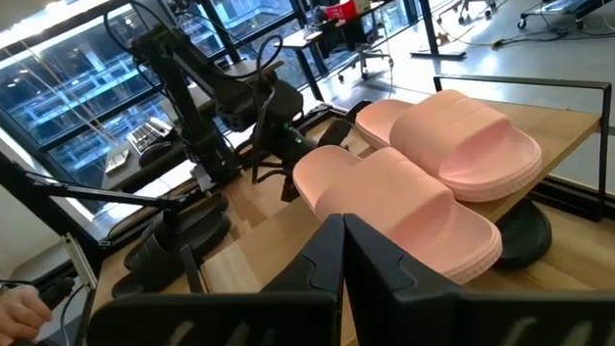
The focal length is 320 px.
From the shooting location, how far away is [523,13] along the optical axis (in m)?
3.033

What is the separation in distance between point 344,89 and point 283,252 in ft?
11.348

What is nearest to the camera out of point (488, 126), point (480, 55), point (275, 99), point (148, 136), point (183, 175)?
point (488, 126)

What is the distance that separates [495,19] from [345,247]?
424.2 centimetres

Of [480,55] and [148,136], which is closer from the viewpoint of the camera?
[148,136]

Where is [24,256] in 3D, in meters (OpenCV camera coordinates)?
(-2.447, 0.720, 2.773)

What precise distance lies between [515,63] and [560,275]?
281.6 cm

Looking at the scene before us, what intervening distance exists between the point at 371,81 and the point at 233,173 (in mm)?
2918

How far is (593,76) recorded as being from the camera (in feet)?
6.556

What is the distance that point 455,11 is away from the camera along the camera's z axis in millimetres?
3825

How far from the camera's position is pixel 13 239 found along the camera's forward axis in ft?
8.914

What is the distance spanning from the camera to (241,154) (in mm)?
932

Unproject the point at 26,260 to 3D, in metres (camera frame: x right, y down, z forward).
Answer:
(-2.438, 0.759, 2.791)

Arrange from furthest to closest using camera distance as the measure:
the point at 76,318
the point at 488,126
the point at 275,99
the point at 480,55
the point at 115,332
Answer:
the point at 480,55, the point at 76,318, the point at 275,99, the point at 488,126, the point at 115,332

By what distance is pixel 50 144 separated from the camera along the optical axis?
304.9cm

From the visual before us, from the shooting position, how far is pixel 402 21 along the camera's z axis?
381.5 cm

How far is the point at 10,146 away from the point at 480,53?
4.368 metres

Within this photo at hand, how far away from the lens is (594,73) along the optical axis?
2.020 meters

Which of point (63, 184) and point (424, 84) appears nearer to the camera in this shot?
point (63, 184)

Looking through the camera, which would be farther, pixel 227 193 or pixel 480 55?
pixel 480 55

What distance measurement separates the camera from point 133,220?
2.902 feet

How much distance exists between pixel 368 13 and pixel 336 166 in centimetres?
265.7

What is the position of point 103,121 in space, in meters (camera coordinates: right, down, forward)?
(-2.060, -0.526, 3.227)
